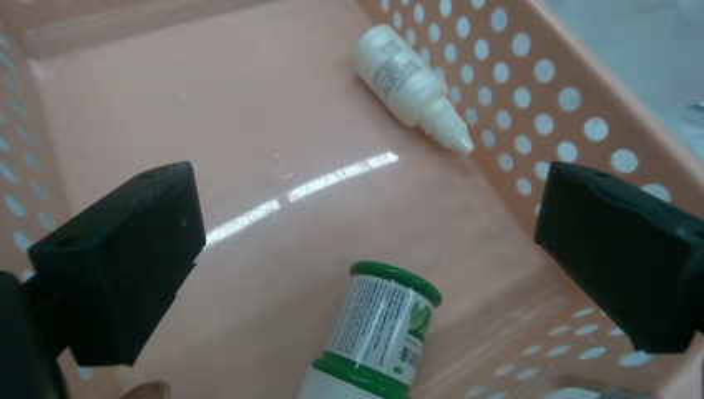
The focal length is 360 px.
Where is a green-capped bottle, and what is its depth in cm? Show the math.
Position in the image: (377, 331)
Edge pixels: (334, 328), (420, 356)
Size in pixels = sqrt((420 - 334)**2 + (356 - 328)**2) = 90 px
Actual size ~ 3.2 cm
Distance from the camera = focal length * actual size / size in pixels = 360 * 3.2 / 90 = 12.8 cm
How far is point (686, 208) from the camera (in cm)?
11.7
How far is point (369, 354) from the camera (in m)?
0.123
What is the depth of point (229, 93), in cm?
20.3
